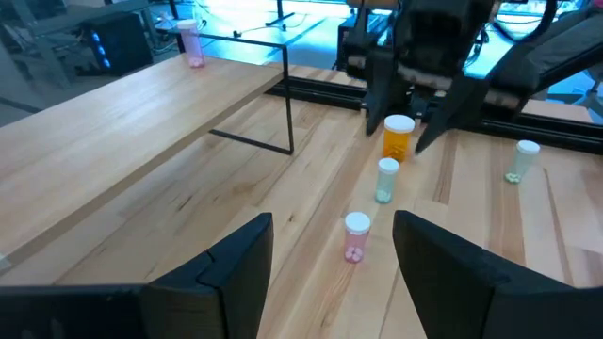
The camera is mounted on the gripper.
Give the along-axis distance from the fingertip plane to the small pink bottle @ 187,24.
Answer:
Approximately 36.8 cm.
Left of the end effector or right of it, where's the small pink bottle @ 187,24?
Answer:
Left, no doubt.
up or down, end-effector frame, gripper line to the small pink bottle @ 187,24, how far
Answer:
Move 10.4 cm up.
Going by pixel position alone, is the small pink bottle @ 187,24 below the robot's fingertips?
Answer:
No.
